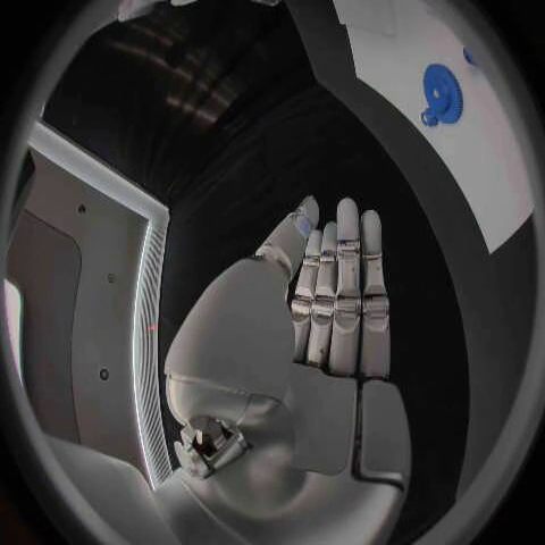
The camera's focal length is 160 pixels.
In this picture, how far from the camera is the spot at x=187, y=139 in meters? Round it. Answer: 0.95
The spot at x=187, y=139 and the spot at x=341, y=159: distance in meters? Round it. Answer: 1.15
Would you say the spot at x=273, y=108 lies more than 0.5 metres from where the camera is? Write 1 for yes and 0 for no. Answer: 1
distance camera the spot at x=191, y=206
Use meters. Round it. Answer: 1.10
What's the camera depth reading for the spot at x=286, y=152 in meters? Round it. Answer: 0.71
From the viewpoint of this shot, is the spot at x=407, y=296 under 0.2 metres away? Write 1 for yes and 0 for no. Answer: 0
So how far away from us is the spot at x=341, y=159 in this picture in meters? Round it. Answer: 0.55
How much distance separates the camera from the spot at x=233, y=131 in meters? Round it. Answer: 1.03
